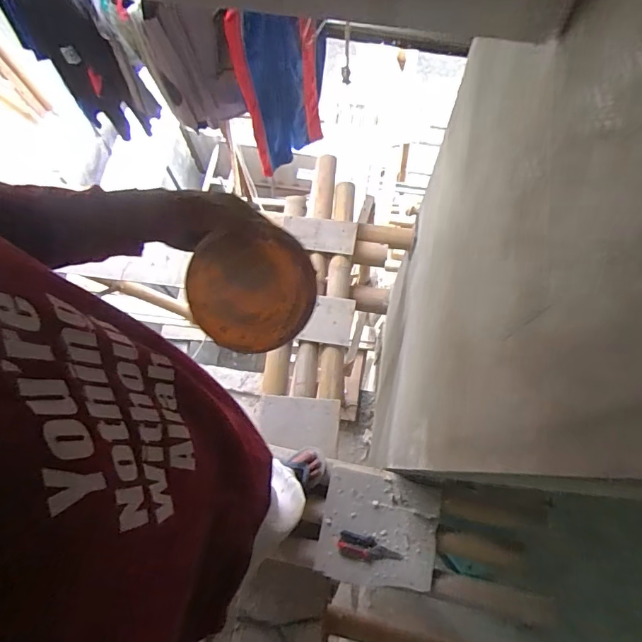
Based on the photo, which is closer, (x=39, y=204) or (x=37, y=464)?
(x=37, y=464)

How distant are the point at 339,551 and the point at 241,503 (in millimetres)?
1026

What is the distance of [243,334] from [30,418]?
1.060ft

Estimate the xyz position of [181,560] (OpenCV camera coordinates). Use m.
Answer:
(-0.105, 0.181, 0.363)

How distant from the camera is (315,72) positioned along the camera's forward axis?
2107 millimetres

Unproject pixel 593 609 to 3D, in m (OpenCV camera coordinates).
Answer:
(0.709, 0.751, 1.251)

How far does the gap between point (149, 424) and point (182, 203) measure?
0.830 feet

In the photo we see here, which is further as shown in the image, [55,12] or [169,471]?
[55,12]

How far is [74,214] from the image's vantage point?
1.651ft

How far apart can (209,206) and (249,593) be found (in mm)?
1415

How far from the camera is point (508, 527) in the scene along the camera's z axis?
53.67 inches

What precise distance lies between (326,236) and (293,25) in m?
0.890

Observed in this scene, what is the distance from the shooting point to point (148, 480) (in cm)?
33.7

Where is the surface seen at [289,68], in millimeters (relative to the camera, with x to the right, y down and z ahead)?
(-135, -1084, 2069)

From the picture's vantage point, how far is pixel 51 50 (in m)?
1.858

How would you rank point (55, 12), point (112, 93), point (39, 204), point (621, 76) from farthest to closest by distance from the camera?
point (112, 93) → point (55, 12) → point (39, 204) → point (621, 76)

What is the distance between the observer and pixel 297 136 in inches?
94.17

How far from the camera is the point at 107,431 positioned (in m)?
0.304

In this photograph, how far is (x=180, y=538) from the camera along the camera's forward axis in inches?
14.52

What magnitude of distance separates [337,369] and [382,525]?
19.45 inches

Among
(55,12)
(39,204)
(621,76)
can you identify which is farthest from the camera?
(55,12)

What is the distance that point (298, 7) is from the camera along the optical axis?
0.517 metres

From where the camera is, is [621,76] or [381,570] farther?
[381,570]
